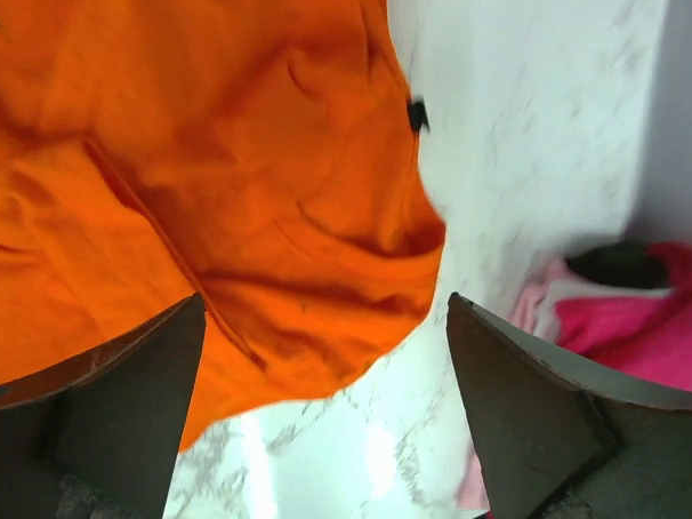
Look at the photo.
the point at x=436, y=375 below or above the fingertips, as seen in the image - below
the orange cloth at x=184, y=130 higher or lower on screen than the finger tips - higher
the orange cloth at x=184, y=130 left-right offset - 0.06 m to the left
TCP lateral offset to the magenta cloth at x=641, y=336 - 0.20 m to the right
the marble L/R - right
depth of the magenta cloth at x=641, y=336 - 0.28 m
